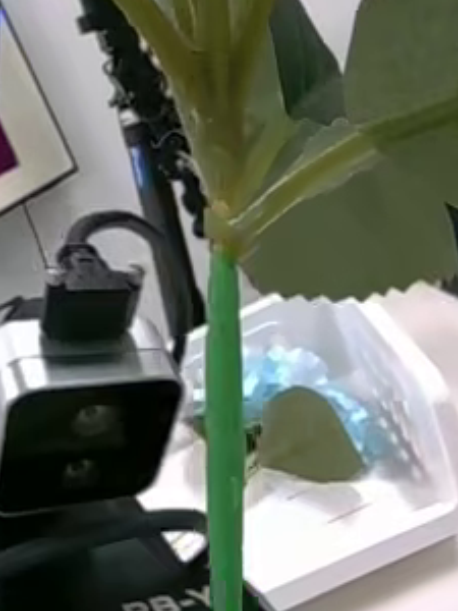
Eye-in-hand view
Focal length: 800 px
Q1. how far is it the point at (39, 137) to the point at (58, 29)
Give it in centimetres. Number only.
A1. 27.5

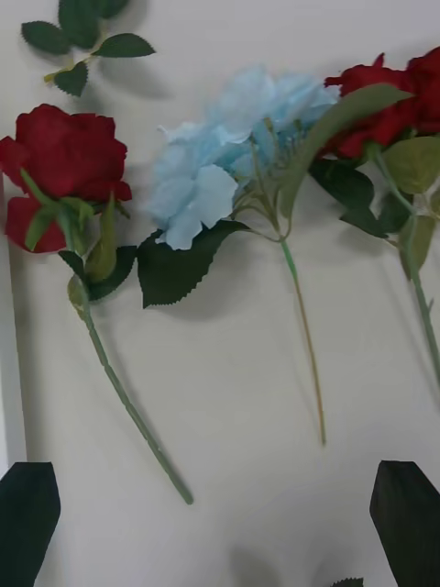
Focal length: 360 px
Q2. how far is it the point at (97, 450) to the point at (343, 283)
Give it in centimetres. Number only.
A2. 24.5

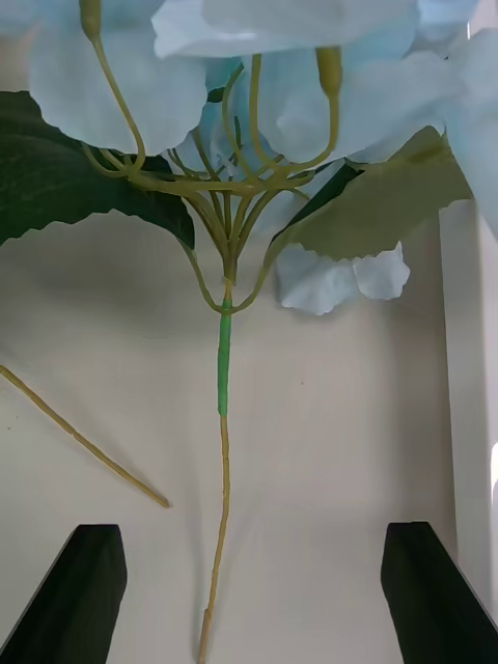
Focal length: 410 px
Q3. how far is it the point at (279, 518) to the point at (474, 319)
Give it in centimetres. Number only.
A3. 13.4

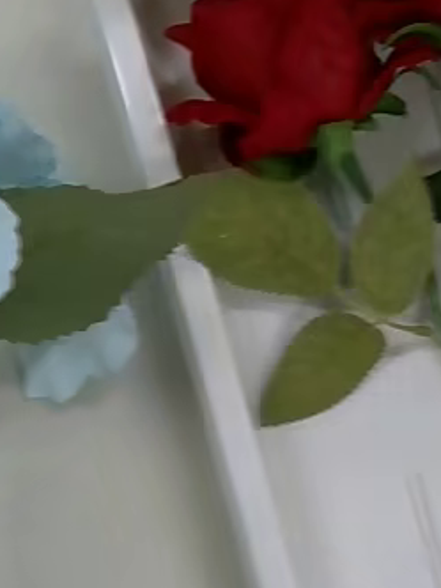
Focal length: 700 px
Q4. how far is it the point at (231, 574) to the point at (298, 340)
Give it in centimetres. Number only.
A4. 10.1

